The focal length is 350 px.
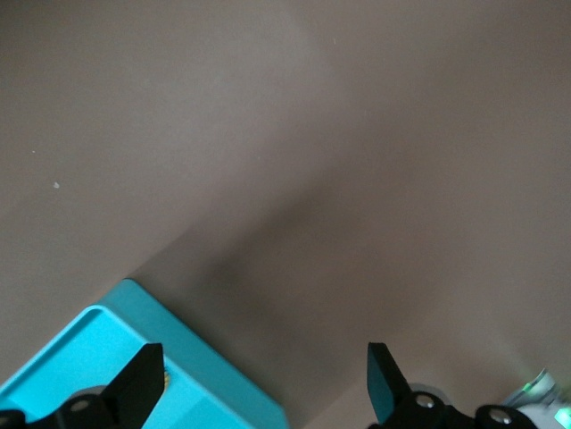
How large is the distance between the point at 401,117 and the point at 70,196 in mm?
415

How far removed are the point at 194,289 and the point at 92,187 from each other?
0.569 feet

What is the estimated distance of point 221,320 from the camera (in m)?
0.462

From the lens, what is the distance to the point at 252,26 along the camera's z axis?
394mm

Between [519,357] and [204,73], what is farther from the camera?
[519,357]

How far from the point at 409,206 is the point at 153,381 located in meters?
0.405

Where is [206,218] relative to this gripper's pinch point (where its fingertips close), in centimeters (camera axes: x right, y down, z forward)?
(-9.2, -6.2, 26.7)

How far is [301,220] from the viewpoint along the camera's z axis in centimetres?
45.0

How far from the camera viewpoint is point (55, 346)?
1.404 feet

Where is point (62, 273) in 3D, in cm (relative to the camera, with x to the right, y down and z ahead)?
(-27.7, 6.7, 41.9)

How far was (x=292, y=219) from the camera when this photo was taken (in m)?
0.448

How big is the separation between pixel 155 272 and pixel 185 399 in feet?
0.619

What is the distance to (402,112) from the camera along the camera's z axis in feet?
1.444

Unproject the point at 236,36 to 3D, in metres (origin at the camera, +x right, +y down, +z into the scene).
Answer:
(-0.059, -0.208, 0.393)

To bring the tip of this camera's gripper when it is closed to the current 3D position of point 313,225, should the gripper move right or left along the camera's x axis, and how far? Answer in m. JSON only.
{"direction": "right", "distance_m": 0.043}

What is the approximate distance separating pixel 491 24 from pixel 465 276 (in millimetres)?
338

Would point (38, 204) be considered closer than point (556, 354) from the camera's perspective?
Yes

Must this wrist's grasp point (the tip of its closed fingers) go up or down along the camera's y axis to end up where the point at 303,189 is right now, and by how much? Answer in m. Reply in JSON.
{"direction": "up", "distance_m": 0.098}

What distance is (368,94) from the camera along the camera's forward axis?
1.408ft

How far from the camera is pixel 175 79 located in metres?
0.393

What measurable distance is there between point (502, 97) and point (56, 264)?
607mm

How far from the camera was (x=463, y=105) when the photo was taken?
1.478 feet

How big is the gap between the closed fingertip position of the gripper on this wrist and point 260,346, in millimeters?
336

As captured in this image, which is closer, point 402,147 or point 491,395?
point 402,147

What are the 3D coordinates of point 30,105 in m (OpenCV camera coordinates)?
(-0.283, -0.125, 0.377)

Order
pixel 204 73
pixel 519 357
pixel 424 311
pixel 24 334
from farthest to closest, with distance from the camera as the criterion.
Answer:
pixel 519 357
pixel 424 311
pixel 24 334
pixel 204 73

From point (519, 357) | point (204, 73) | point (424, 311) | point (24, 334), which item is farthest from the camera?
point (519, 357)
